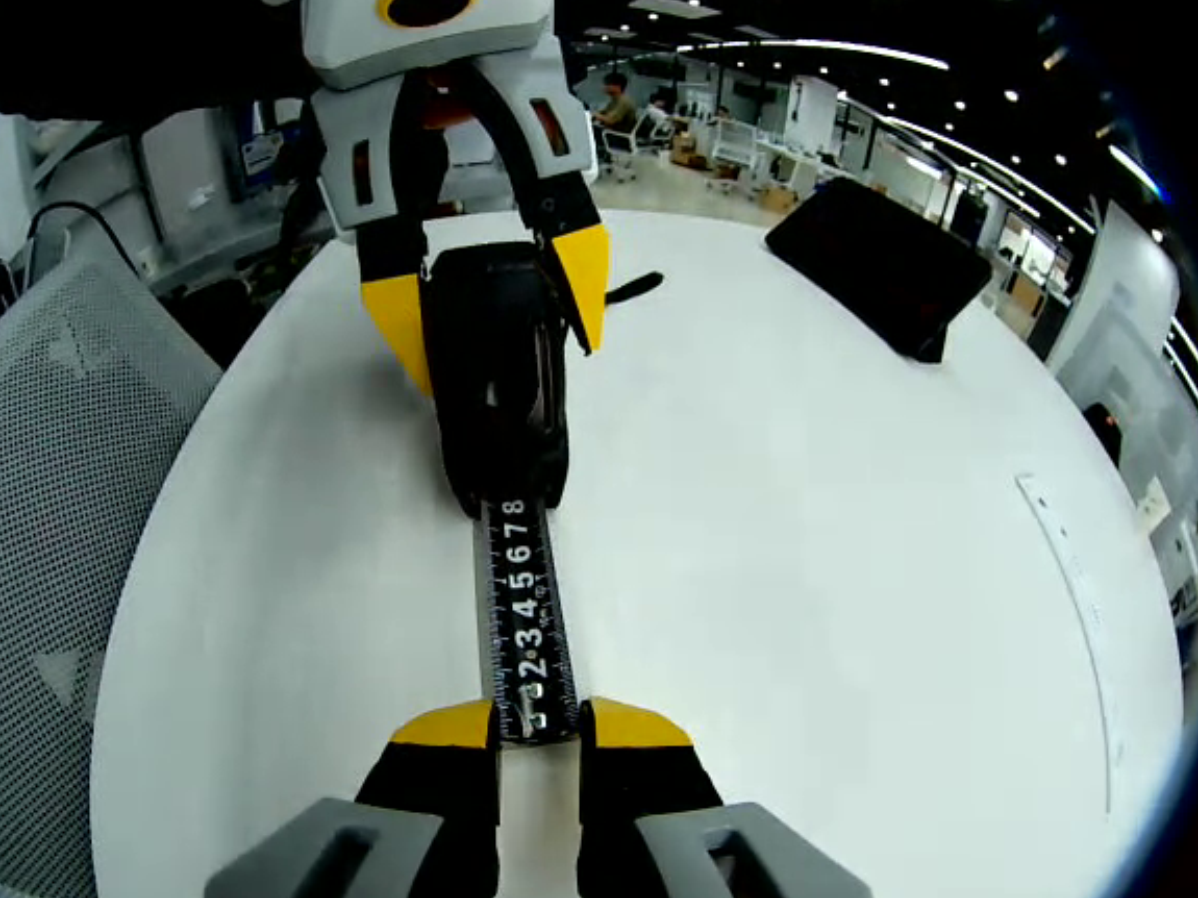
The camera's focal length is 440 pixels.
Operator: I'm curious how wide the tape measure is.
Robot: around 0.9 inches
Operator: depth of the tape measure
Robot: around 4.6 inches
